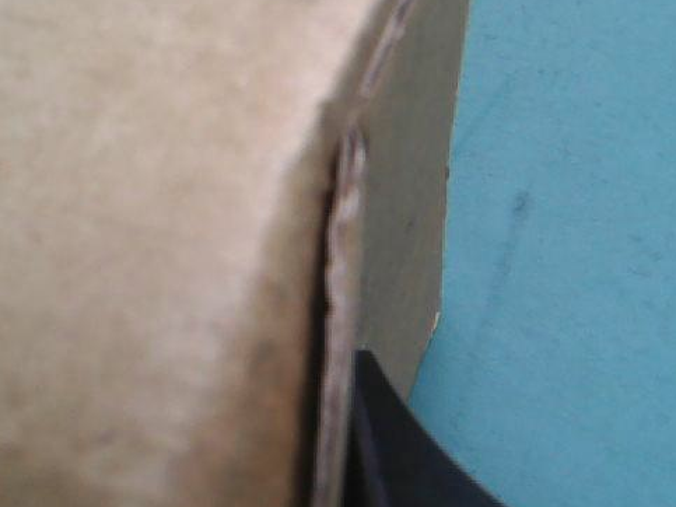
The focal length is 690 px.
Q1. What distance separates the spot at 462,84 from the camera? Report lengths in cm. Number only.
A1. 27.7

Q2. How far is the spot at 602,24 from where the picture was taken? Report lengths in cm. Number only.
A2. 28.0

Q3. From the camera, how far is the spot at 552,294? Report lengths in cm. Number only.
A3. 24.3

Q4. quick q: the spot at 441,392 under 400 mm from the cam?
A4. Yep.

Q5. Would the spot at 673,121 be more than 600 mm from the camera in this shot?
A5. Nope.

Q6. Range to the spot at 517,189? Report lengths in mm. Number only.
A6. 258

